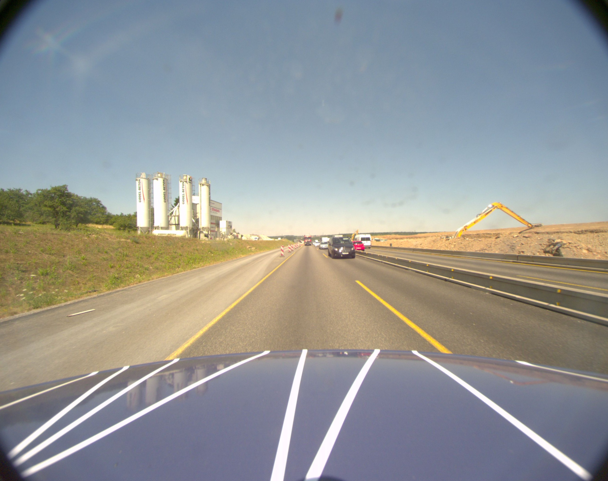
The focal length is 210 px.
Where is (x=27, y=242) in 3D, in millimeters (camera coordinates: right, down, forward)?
(-13177, -31, 10125)

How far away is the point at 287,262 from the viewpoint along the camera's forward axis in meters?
17.0

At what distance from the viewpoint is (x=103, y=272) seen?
440 inches

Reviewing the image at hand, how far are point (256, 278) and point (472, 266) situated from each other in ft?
38.6

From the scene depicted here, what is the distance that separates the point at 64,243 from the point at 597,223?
59.0 m

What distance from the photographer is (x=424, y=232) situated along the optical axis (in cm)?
7778

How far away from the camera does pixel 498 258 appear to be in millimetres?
13440

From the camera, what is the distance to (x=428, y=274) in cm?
852

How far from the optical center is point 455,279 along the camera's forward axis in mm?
7063

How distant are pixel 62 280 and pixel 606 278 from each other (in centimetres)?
2172

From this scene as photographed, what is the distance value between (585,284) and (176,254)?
23739 millimetres

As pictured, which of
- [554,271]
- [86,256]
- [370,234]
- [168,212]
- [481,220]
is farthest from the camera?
[168,212]

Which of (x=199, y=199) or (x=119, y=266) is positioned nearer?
(x=119, y=266)

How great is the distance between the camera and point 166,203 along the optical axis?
2099 inches

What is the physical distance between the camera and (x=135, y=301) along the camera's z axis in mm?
6674

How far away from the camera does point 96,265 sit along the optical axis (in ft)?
37.1

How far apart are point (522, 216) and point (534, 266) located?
40292mm

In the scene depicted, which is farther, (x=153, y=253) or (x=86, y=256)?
(x=153, y=253)

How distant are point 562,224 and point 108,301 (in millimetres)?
57132

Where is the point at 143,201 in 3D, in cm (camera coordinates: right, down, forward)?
(-4005, -1010, 5284)

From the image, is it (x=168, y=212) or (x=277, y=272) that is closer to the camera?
(x=277, y=272)

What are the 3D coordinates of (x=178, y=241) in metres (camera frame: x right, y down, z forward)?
(-12.86, -0.14, 21.75)

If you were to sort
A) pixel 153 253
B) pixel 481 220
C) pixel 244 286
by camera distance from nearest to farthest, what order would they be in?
pixel 244 286 → pixel 153 253 → pixel 481 220
